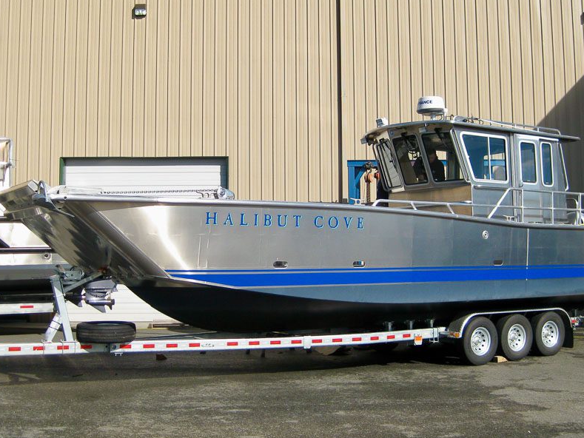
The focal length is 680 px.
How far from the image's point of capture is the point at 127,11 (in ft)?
48.8

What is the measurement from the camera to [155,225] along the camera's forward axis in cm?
682

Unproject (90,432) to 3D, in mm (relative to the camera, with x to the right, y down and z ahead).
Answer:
(-1673, 1776, 5640)

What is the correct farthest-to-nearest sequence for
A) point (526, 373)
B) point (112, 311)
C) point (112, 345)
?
point (112, 311), point (526, 373), point (112, 345)

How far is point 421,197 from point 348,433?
4.97m

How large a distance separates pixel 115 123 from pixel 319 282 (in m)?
8.54

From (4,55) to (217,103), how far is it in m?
4.66

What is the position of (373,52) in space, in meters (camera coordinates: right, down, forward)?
(1.77, -3.61, 14.78)

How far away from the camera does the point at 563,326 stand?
32.1 ft

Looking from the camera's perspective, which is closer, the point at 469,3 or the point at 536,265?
the point at 536,265

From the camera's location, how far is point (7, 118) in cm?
1468

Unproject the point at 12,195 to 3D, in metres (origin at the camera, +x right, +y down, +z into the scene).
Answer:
(-2.91, -0.24, 7.15)

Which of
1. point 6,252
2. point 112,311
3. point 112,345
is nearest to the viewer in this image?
point 112,345

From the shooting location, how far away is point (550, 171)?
10041mm

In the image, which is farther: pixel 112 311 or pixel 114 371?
pixel 112 311

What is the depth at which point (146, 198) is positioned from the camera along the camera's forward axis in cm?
673

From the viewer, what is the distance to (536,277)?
934 cm

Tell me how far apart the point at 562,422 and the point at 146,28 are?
39.6 ft

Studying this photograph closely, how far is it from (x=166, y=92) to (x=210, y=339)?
8.45 metres

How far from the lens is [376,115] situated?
48.2 feet

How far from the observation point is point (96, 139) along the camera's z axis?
1462 cm

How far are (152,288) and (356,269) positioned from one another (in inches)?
90.9

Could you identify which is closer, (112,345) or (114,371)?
(112,345)
